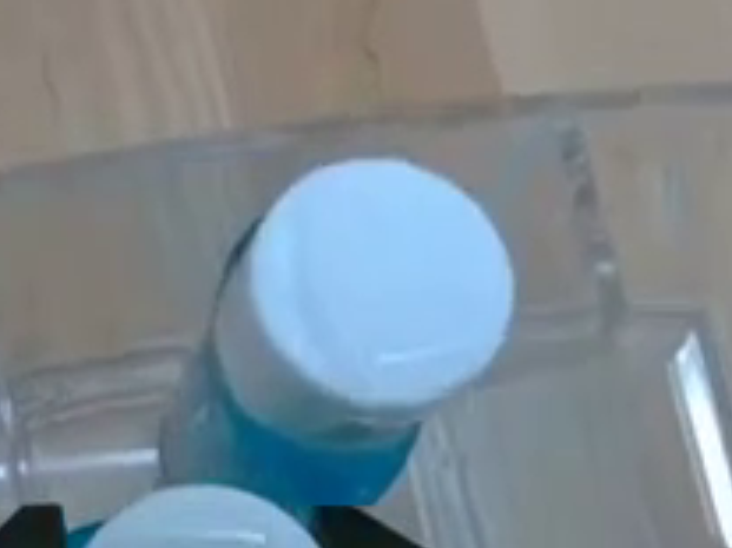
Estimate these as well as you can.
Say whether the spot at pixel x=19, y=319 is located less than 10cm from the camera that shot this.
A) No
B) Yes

A

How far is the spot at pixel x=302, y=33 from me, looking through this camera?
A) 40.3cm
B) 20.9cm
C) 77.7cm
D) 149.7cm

B

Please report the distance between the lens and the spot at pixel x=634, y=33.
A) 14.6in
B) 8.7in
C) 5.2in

B

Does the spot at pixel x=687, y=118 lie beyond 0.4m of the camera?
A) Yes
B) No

B

